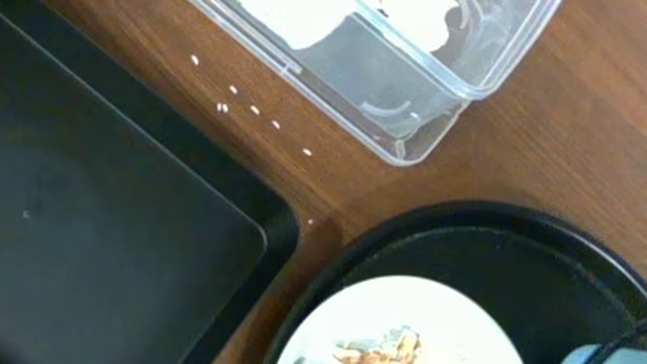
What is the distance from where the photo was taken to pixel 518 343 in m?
0.411

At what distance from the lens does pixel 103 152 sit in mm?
349

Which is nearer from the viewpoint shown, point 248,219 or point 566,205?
point 248,219

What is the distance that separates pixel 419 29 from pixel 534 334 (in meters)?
0.237

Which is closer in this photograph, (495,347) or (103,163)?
(103,163)

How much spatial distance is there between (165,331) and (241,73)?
18.1 cm

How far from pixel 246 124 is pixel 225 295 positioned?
0.383ft

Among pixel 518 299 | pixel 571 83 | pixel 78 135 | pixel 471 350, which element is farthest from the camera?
pixel 571 83

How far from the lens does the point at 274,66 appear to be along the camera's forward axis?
0.408 m

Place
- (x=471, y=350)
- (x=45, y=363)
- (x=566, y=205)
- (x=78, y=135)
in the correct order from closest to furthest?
(x=45, y=363) < (x=78, y=135) < (x=471, y=350) < (x=566, y=205)

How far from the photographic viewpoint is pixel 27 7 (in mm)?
338

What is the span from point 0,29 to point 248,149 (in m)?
0.172

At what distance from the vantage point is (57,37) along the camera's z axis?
0.342 metres

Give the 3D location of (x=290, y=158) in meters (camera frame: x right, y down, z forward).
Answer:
(-0.023, -0.016, 0.394)

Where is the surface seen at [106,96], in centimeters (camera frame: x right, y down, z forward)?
(-13.7, -5.4, 35.6)

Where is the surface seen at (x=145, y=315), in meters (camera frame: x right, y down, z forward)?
(-0.105, 0.079, 0.329)

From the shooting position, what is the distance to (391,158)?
1.370ft

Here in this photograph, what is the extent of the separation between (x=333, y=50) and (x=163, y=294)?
0.200m

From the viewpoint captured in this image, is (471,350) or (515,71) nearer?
(471,350)

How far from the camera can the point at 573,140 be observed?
488 mm

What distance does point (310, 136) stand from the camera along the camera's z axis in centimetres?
40.4

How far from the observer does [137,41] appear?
38.0 centimetres

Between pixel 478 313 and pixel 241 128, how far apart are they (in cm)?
20.1
